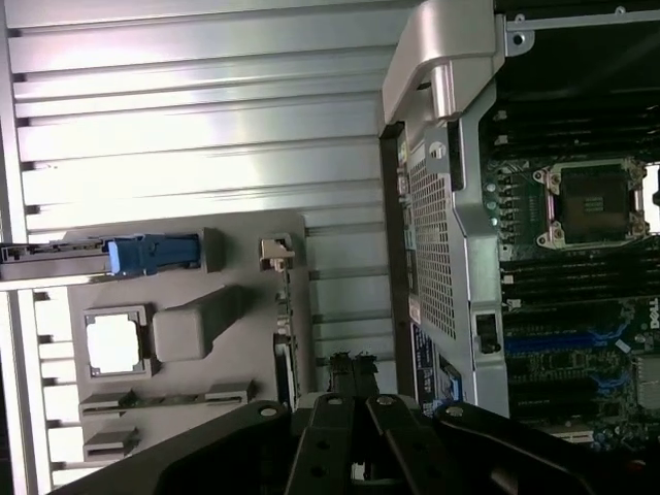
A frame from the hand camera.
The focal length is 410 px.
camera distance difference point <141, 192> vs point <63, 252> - 6.1 inches
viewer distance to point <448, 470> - 2.9 inches
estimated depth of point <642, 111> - 13.6 inches
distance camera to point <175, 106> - 14.5 inches
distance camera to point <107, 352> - 13.9 inches
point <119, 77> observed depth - 14.5 inches
